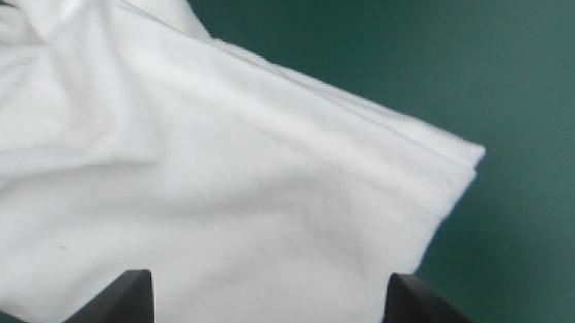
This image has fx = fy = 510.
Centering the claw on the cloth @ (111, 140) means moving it 7 centimetres to the left and 0 centimetres up.
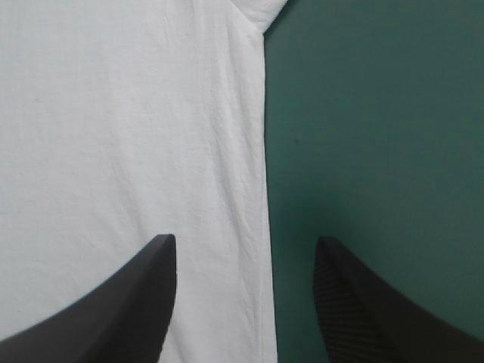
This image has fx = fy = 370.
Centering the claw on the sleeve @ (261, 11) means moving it 1 centimetre to the right and 8 centimetres up.
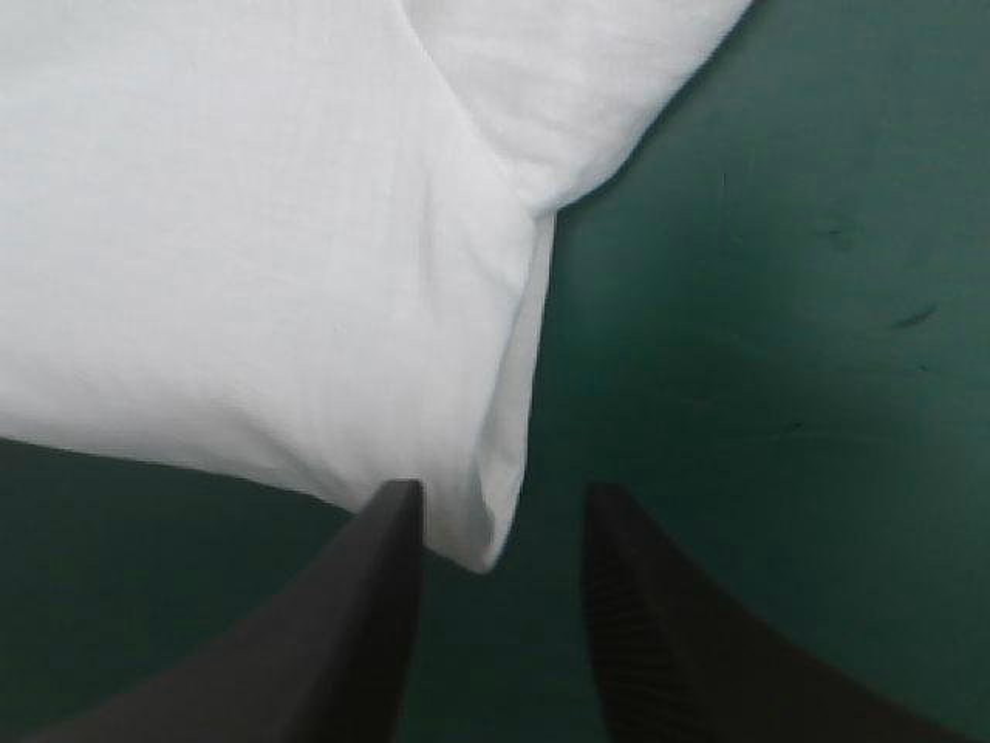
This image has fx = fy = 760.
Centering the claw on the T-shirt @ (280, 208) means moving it 5 centimetres to the left and 4 centimetres up.
